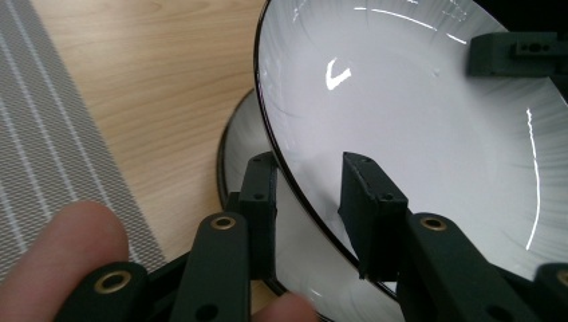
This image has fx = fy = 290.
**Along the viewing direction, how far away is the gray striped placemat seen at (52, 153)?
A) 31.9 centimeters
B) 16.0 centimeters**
B) 16.0 centimeters

